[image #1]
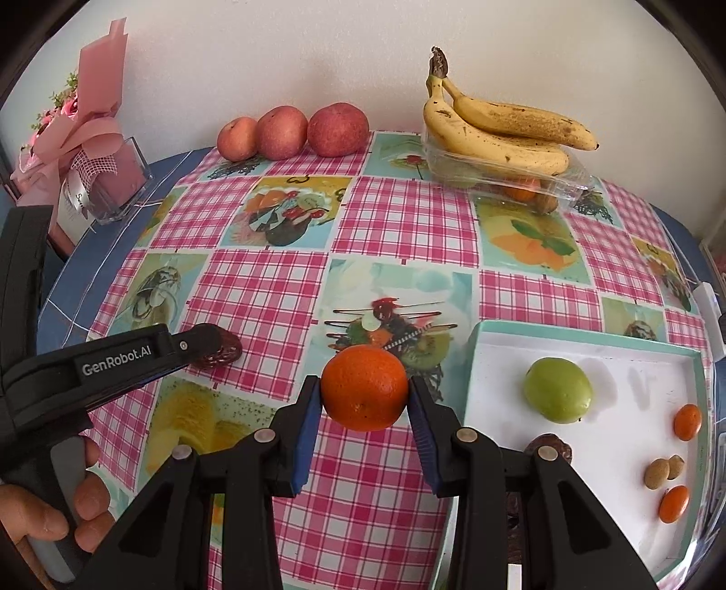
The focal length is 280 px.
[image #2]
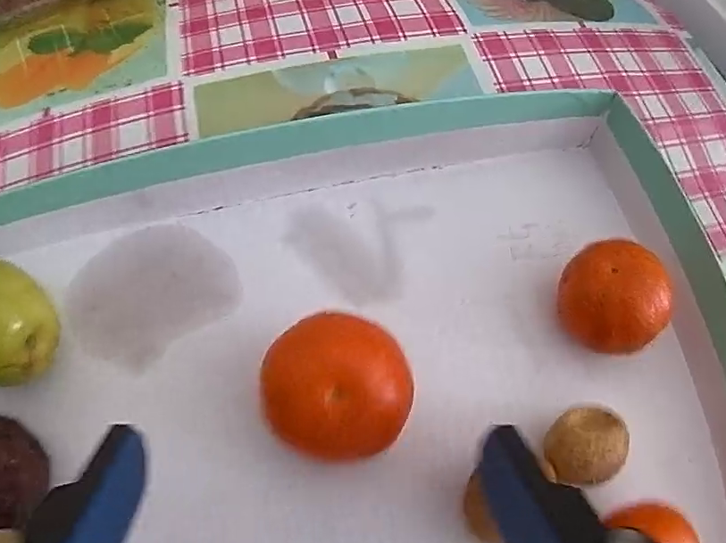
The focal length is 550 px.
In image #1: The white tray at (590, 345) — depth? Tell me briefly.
In camera coordinates, the white tray at (590, 345) has a depth of 15.7 cm.
